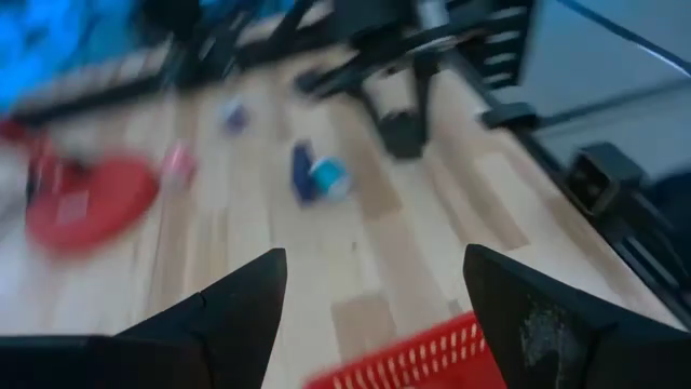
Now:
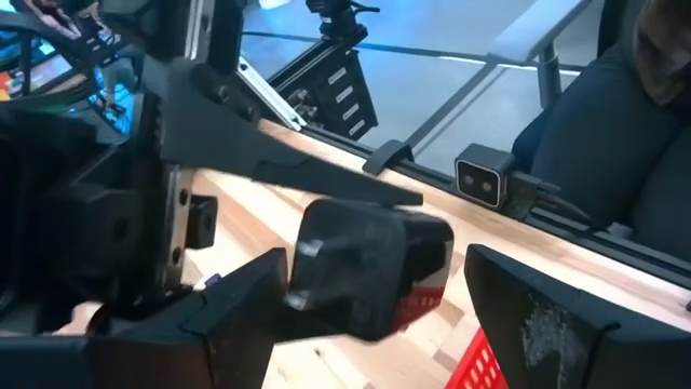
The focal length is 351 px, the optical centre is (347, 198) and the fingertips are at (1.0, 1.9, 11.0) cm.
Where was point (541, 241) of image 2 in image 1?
[615, 269]
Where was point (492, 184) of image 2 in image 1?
[600, 190]
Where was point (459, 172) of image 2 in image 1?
[575, 164]
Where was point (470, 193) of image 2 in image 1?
[572, 189]
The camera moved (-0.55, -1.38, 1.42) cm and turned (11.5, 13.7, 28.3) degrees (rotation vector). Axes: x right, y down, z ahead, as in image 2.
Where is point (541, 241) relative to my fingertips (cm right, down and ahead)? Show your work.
In image 1: (615, 269)
Lens distortion: small, but there's too little parallax to triangulate reliably
Depth by eye ≈ 29.1 cm
Right of the camera = (x − centre x) × depth / focal length = (541 − 347) × 29.1 / 351 = 16.1 cm
Down from the camera = (y − centre y) × depth / focal length = (241 − 198) × 29.1 / 351 = 3.6 cm
Offset = (right, down, depth) − fingertips = (16.1, 3.6, 29.1) − (1.0, 1.9, 11.0) = (15.1, 1.7, 18.1) cm
Is that point where the fingertips would close? no
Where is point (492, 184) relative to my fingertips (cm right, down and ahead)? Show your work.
In image 1: (600, 190)
Lens distortion: small, but there's too little parallax to triangulate reliably
Depth by eye ≈ 29.9 cm
Right of the camera = (x − centre x) × depth / focal length = (492 − 347) × 29.9 / 351 = 12.4 cm
Down from the camera = (y − centre y) × depth / focal length = (184 − 198) × 29.9 / 351 = -1.2 cm
Offset = (right, down, depth) − fingertips = (12.4, -1.2, 29.9) − (1.0, 1.9, 11.0) = (11.4, -3.1, 18.9) cm
Is that point where the fingertips would close? no
